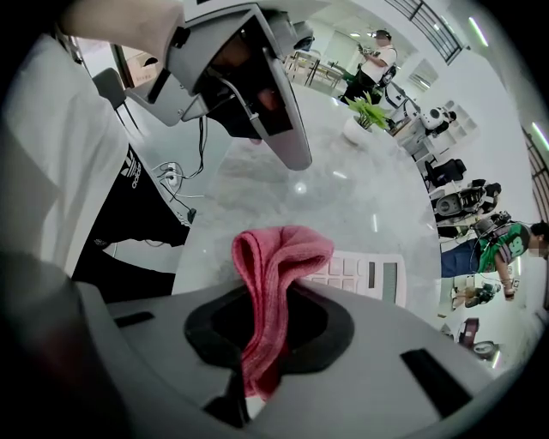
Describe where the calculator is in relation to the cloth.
The calculator is on the table, right next to the cloth.
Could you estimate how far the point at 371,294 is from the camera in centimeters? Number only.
11
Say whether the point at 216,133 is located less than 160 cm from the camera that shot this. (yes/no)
Yes.
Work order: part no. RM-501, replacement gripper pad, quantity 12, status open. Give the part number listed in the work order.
RM-501
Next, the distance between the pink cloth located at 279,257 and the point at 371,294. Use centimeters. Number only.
12
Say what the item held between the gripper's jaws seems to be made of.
It seems to be made of soft, fuzzy fabric.
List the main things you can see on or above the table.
Cloth, calculator, potted plant, grippers
